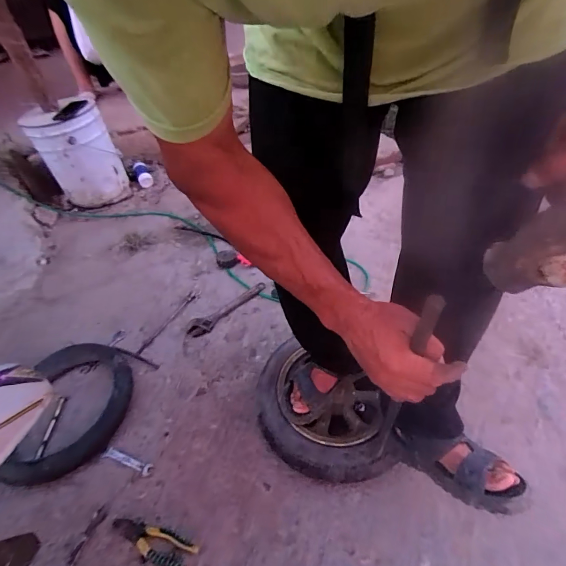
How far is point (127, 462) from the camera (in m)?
0.866
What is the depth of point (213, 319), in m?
1.177
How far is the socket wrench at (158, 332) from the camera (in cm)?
115.6
